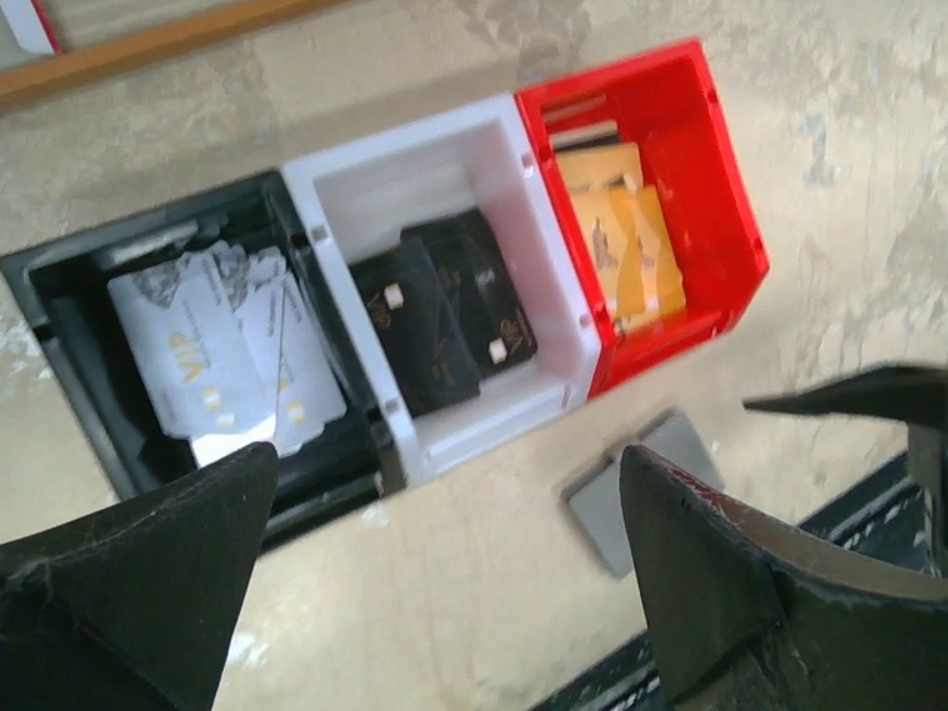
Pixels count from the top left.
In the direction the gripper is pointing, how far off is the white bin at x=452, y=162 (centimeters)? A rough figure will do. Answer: Roughly 24 centimeters ahead of the tips.
